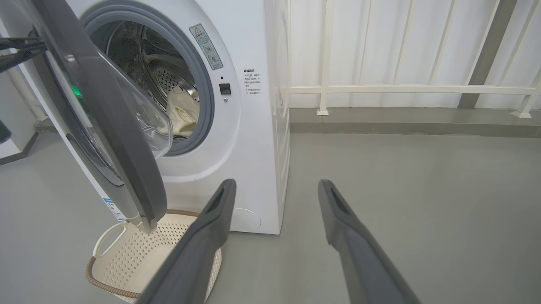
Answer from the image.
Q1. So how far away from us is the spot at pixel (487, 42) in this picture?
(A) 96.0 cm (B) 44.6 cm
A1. A

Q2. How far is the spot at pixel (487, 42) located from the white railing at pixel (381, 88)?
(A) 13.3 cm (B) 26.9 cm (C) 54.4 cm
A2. C

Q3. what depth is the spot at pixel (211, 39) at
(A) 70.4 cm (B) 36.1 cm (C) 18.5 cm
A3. B

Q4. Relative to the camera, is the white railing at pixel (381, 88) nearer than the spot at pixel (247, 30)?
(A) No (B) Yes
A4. A

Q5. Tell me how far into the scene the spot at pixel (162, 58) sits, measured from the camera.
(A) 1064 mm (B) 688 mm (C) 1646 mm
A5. B

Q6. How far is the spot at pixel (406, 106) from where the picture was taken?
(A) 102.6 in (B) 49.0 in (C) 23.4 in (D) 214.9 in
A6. B

